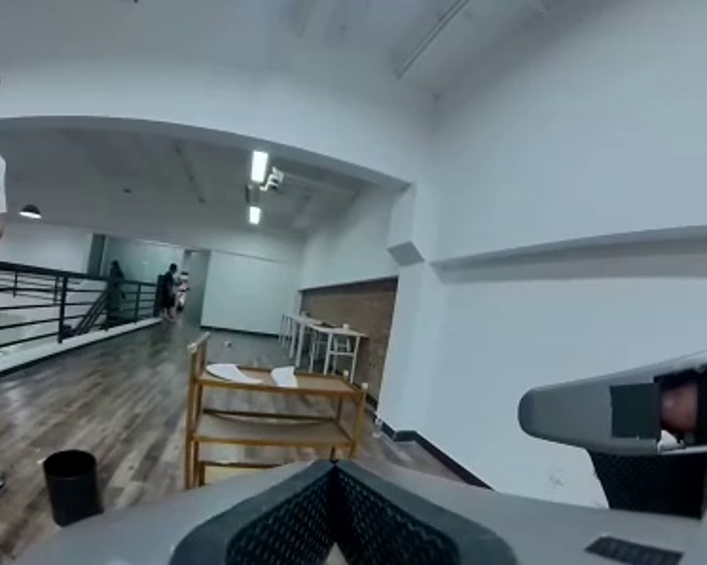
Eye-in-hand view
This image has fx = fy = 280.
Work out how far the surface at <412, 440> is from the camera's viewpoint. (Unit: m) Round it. 2.1 m or so.
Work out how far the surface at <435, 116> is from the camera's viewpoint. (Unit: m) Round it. 2.5 m or so.
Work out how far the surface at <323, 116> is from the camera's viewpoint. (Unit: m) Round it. 2.1 m or so.
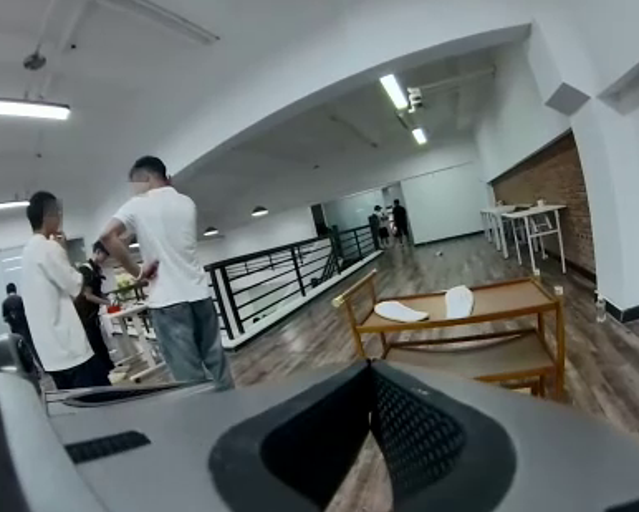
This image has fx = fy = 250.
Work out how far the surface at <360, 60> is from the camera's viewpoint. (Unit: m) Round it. 1.5 m or so.
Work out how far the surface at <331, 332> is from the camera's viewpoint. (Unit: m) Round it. 2.6 m or so.
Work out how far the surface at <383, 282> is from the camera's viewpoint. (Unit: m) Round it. 4.1 m or so.
